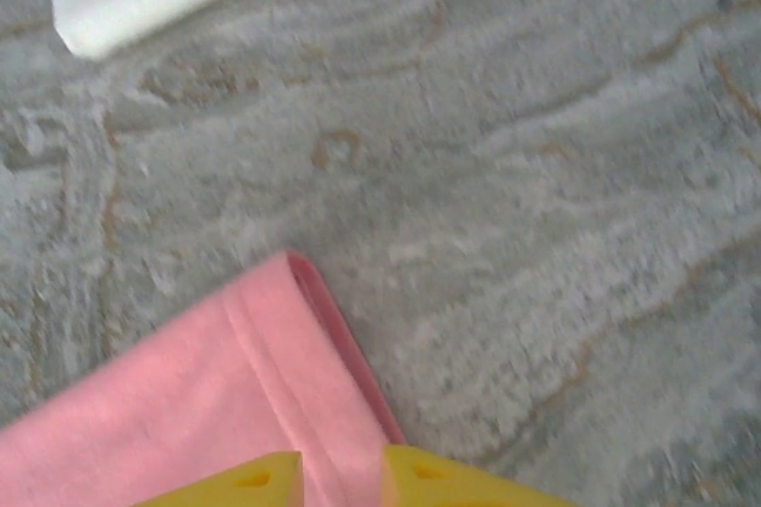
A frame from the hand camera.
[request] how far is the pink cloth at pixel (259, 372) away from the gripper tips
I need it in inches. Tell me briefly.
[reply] Looks like 2.4in.
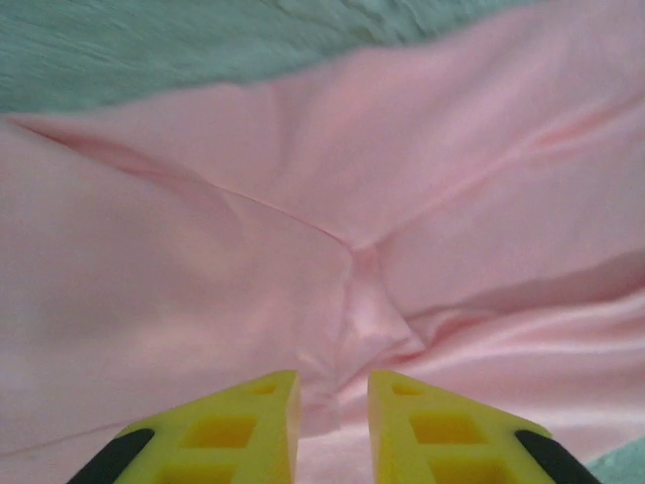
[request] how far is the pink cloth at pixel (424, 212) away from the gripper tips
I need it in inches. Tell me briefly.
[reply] Looks like 4.7in.
